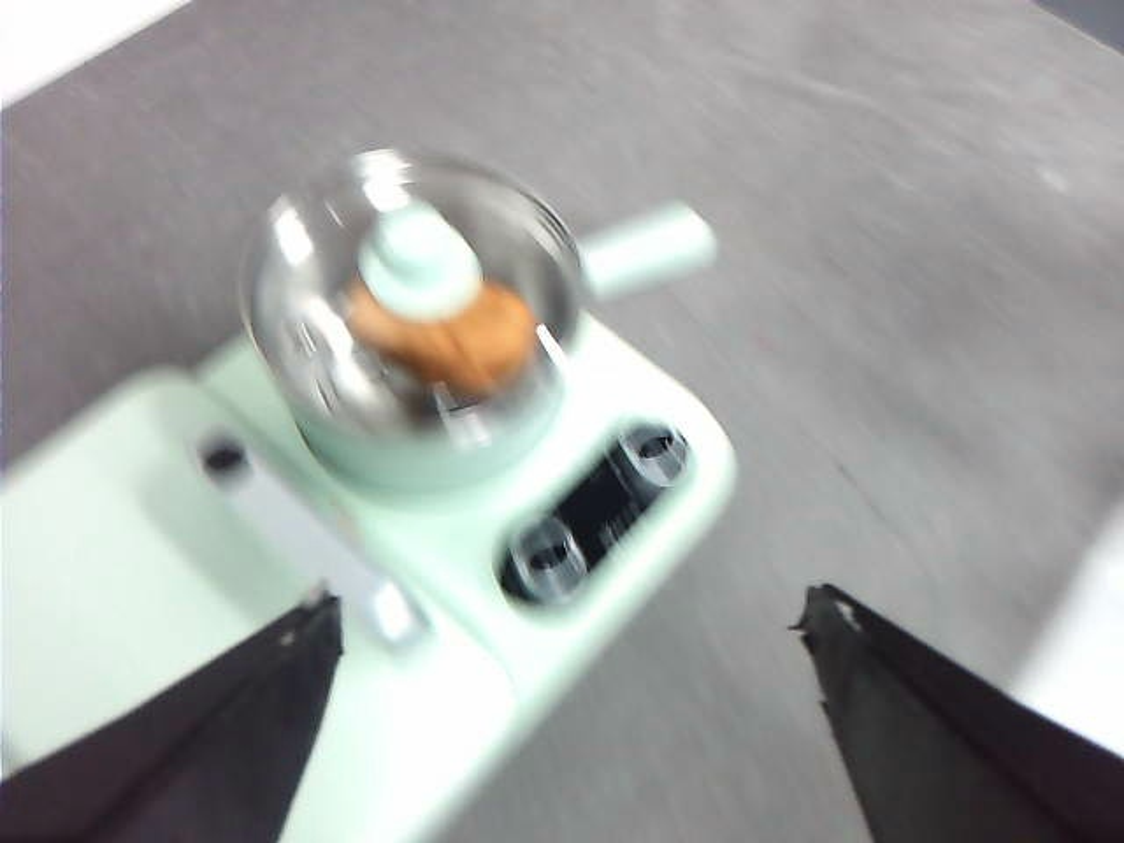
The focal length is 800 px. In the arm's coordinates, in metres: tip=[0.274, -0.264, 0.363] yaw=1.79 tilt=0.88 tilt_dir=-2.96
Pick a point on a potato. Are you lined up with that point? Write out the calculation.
Potato: pixel (439, 334)
Going straight down, the gripper lands at: (554, 802)
Offset right in the picture ≈ -0.055 m
Offset up in the picture ≈ 0.177 m
Picture right, in the arm's axes = (cos(yaw), sin(yaw)) = (cos(1.79), sin(1.79)) = (-0.217, 0.976)
Picture up, in the arm's axes = (-sin(yaw), cos(yaw)) = (-0.976, -0.217)
Move = offset right × picture right + offset up × picture up = -0.055 × (-0.217, 0.976) + 0.177 × (-0.976, -0.217) = (-0.161, -0.092) m
New position = tip + move = (0.274, -0.264) + (-0.161, -0.092) = (0.113, -0.356) m
Distance to move = √((-0.161)² + (-0.092)²) = 0.185 m
Lined up (within 0.02 m)? 0.185 ≥ 0.02, so no
